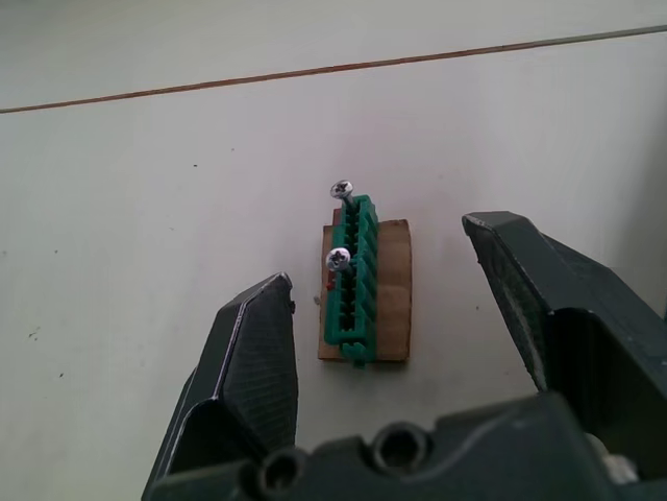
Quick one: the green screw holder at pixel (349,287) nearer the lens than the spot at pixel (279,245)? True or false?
true

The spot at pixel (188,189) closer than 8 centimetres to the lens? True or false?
false

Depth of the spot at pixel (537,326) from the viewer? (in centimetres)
6.6 centimetres

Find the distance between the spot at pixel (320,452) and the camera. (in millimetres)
63 millimetres

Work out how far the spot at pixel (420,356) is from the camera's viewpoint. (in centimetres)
10.7 centimetres

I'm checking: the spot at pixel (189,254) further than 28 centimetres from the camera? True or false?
false

